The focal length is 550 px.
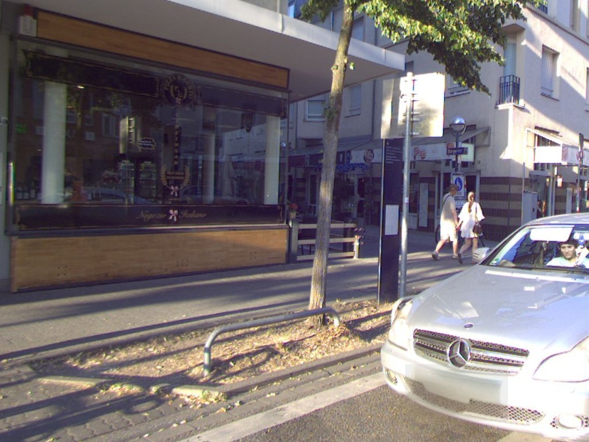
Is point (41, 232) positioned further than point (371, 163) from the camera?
No

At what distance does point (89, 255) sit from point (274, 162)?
3.68 m

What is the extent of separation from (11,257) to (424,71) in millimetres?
5839

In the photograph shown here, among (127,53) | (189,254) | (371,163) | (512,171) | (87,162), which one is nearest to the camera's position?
(127,53)

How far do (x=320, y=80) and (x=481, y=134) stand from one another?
7.93m

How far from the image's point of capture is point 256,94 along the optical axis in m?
10.1

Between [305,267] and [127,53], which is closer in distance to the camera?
[127,53]

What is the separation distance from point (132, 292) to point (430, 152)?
1250cm

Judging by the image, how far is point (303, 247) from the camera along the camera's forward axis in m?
11.8

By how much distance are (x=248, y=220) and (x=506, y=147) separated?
1011 centimetres

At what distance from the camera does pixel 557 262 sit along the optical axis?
5.24m

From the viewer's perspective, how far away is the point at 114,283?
8.53 meters

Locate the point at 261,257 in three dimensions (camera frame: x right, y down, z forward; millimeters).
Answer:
(-578, 644, 10368)

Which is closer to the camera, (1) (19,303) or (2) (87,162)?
(1) (19,303)

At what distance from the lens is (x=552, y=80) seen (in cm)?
1843

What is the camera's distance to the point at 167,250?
9.19m

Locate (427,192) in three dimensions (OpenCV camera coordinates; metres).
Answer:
(5.02, -1.02, 20.27)

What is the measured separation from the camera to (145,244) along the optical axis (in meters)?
8.96

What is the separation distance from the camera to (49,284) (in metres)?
8.10

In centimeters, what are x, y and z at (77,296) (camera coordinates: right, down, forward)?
(-273, 92, 766)

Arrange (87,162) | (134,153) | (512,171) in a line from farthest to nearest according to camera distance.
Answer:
(87,162) > (134,153) > (512,171)

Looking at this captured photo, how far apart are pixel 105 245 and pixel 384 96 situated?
457cm

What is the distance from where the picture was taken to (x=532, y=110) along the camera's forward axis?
671 inches
